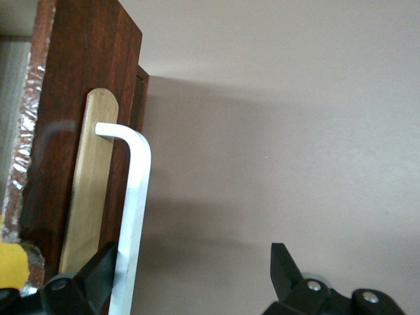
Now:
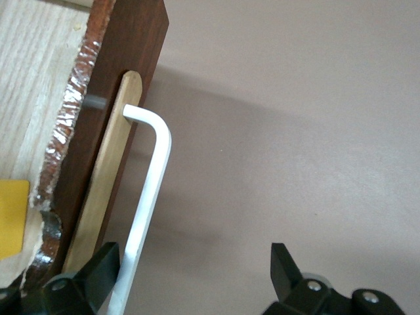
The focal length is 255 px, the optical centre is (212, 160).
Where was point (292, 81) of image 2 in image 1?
[332, 70]
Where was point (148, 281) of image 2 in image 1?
[211, 303]
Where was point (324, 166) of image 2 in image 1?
[386, 156]
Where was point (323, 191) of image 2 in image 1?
[391, 185]
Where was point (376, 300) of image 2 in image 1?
on the gripper
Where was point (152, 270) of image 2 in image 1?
[213, 292]
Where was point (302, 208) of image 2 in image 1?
[368, 207]
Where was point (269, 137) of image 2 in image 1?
[316, 134]
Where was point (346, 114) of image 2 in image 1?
[403, 94]
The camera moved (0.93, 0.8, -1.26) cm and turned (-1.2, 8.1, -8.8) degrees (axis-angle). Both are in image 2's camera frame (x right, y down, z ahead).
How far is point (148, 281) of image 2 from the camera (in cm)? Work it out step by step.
In image 1: (211, 303)
Lens distortion: small
Corrected for the turn = (211, 303) rotated by (1.2, -8.1, 8.8) degrees = (153, 294)
Disparity in y = 294 − 281 = 13 px
Pixels from centre = 294 − 160 = 134 px
Depth = (focal length × move down − pixels from centre × move ahead) ÷ disparity = (255 × 0.8 − 134 × (-1.26)) ÷ 13 = (204 − (-168.84)) ÷ 13 = 372.84 ÷ 13 = 28.7 cm
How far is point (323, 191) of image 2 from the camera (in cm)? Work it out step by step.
In image 1: (391, 185)
Lens distortion: small
Corrected for the turn = (391, 185) rotated by (1.2, -8.1, 8.8) degrees = (337, 200)
Disparity in x = 337 − 323 = 14 px
Pixels from centre = 337 − 212 = 125 px
Depth = (focal length × move right − pixels from centre × move ahead) ÷ disparity = (255 × 0.93 − 125 × (-1.26)) ÷ 14 = (237.15 − (-157.5)) ÷ 14 = 394.65 ÷ 14 = 28.2 cm
